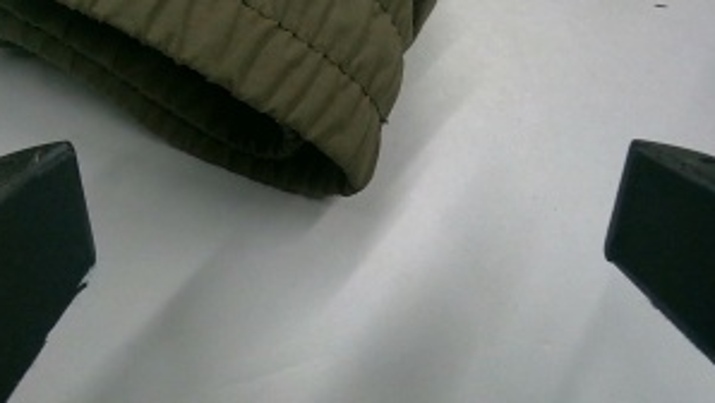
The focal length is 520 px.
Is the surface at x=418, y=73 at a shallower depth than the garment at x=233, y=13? No
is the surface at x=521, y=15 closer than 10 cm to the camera No
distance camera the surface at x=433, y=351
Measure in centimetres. 12.3 cm
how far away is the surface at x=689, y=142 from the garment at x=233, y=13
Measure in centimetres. 15.3 cm
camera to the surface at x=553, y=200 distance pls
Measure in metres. 0.151 m
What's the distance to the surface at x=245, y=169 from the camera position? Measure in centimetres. 13.3 cm
